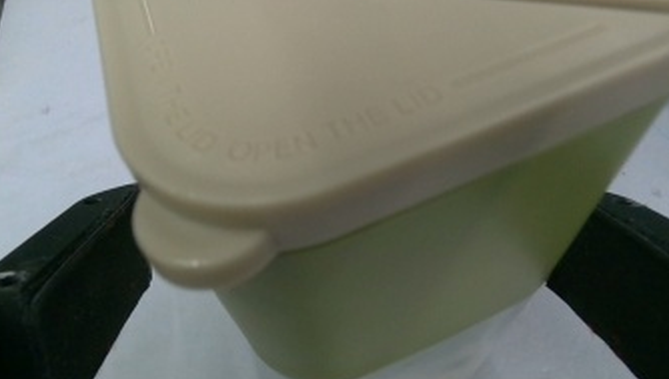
1. how far away is the surface at column 615, row 307 from the camera in this shot
No need to be exact.
Approximately 79 mm
2. how far away is the beige lid located at column 403, row 65 from the camera in this shot
No need to be exact.
Approximately 38 mm
3. how far away is the surface at column 659, row 75 from the camera in this shot
No need to be exact.
Approximately 39 mm
4. how far away is the surface at column 37, row 123 from the camera in this shot
No need to be exact.
Approximately 224 mm
5. how far away is the surface at column 235, row 85 from the camera in this shot
No need to be exact.
Approximately 38 mm
6. how far away is the surface at column 413, row 355 from the camera in this shot
No need to be exact.
Approximately 71 mm
7. I wonder if the surface at column 641, row 301 is further away from the camera than the surface at column 485, row 55. True or false?
True
